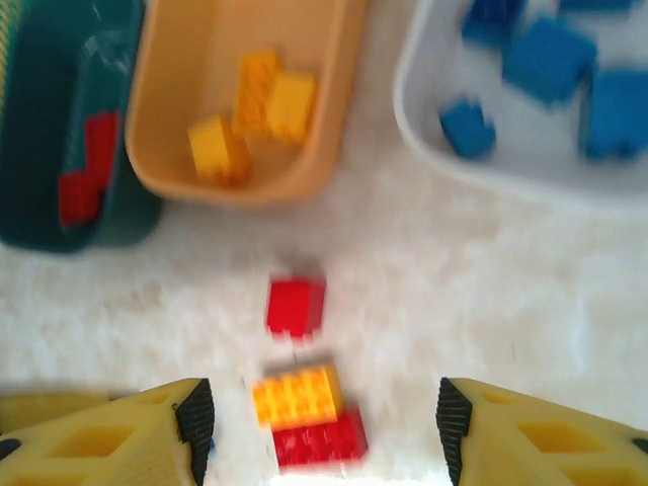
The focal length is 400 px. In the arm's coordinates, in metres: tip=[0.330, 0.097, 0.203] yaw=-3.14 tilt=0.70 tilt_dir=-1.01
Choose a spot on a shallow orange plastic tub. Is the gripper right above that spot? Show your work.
Shallow orange plastic tub: at (182, 61)
Going straight down, the gripper lands at: (439, 331)
Error right in the picture ~ -0.196 m
Error up in the picture ~ 0.221 m
Picture right, in the arm's axes = (cos(yaw), sin(yaw)) = (cos(-3.14), sin(-3.14)) = (-1.000, -0.002)
Picture up, in the arm's axes = (-sin(yaw), cos(yaw)) = (0.002, -1.000)
Move = error right * picture right + error up * picture up = -0.196 * (-1.000, -0.002) + 0.221 * (0.002, -1.000) = (0.196, -0.221) m
Target = tip + move = (0.330, 0.097) + (0.196, -0.221) = (0.526, -0.124) m
Length of the move = sqrt(0.196**2 + (-0.221)**2) = 0.295 m
Lined up (within 0.02 m)? 0.295 >= 0.02, so no
